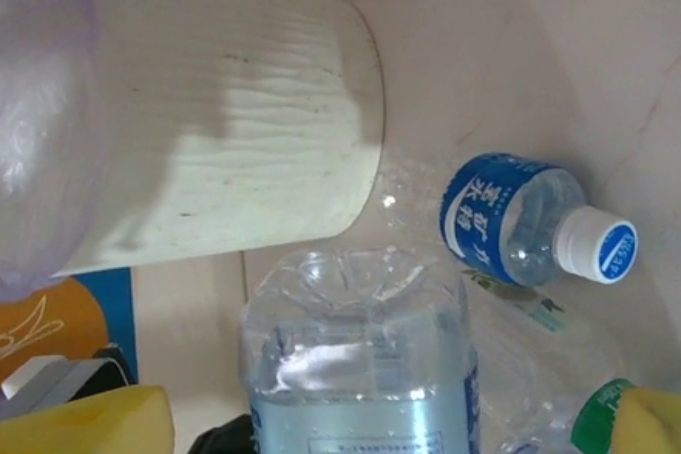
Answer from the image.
<question>How big is the blue-capped bottle seen at x=519, y=221 along its longest side?
A) 9.4 cm
B) 6.6 cm</question>
<answer>A) 9.4 cm</answer>
<question>Set the gripper width for the blue-capped bottle seen at x=519, y=221: how wide is it?
A) 12.2 cm
B) 5.9 cm
C) 25.2 cm</question>
<answer>B) 5.9 cm</answer>
<question>When you look at this picture and think about how far things are from the camera, which would you say is nearer, the blue-capped bottle seen at x=519, y=221 or the blue-labelled bottle seen at x=359, y=357?
A) the blue-labelled bottle
B) the blue-capped bottle</question>
<answer>A) the blue-labelled bottle</answer>
